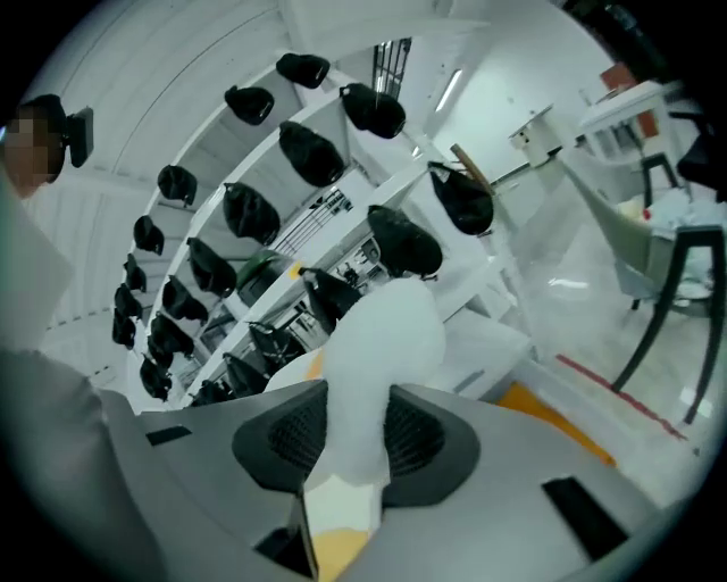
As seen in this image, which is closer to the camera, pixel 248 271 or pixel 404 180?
pixel 404 180

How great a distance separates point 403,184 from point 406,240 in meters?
0.203

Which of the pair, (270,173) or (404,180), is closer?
(404,180)

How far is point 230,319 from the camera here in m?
4.405

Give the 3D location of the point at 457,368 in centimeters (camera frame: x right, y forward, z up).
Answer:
(49.6, 75.0, -36.1)

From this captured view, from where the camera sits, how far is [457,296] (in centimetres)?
51.6

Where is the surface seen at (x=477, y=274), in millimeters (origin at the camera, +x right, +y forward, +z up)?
(407, 512, 75)

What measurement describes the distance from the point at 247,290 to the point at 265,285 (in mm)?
101

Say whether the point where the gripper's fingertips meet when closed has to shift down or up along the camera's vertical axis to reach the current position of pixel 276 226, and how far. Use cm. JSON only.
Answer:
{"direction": "up", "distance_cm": 25.9}

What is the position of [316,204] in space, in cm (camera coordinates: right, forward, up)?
(-27.3, 103.4, 61.0)

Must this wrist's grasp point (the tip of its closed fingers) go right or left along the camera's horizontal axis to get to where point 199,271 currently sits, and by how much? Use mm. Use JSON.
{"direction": "left", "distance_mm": 513}

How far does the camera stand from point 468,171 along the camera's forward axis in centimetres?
257.5

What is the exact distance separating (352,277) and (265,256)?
4.526 meters

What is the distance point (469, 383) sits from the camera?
1.937 ft

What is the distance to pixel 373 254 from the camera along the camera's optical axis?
9.612 feet

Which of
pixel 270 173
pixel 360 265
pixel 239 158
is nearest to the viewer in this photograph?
pixel 270 173

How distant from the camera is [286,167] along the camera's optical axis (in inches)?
23.25

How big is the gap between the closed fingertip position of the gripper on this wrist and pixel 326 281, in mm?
385

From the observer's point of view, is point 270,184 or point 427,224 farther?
point 427,224

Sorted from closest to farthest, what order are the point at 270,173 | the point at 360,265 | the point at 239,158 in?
the point at 270,173 → the point at 239,158 → the point at 360,265

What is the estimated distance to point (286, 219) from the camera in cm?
100.2

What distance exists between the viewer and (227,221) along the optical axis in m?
0.421

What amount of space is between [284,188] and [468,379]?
120.6 cm

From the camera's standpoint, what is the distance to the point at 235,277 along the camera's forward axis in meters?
0.520

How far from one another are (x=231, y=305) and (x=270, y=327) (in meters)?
5.019

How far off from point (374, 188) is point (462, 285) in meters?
0.863

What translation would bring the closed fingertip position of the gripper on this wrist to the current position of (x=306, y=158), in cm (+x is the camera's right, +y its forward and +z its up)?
(-13.2, 27.3, 42.5)
